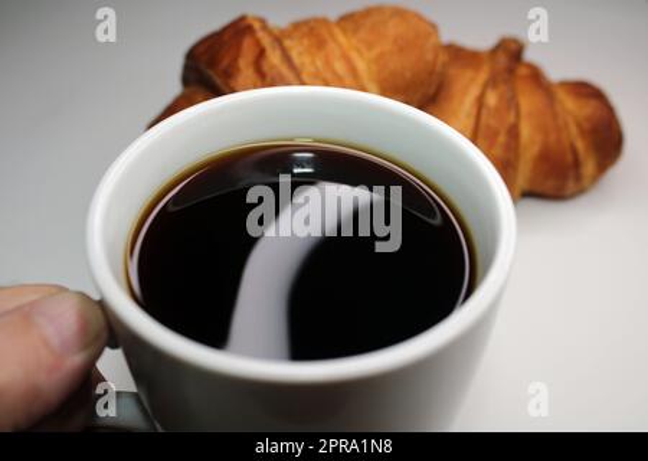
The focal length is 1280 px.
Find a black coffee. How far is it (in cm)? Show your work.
Position in the image: (294, 262)
Opposite edges: (130, 251), (473, 257)
Apparent size = √((473 - 130)² + (257 - 251)²) = 343 px
Real size ≈ 7.7 cm
Distance from the camera = focal length · real size / apparent size = 1280 · 7.7 / 343 = 28.7 cm
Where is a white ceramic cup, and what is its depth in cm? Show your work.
Position in the image: (321, 383)
Opposite edges: (94, 271), (506, 274)
Apparent size = √((506 - 94)² + (274 - 271)²) = 412 px
Real size ≈ 8.3 cm
Distance from the camera = focal length · real size / apparent size = 1280 · 8.3 / 412 = 25.8 cm
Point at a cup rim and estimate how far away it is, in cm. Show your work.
Position in the image: (300, 368)
Opposite edges: (90, 264), (510, 267)
Apparent size = √((510 - 90)² + (267 - 264)²) = 420 px
Real size ≈ 8.0 cm
Distance from the camera = focal length · real size / apparent size = 1280 · 8.0 / 420 = 24.4 cm
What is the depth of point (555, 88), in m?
0.428
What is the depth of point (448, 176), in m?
0.292
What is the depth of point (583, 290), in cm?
39.4
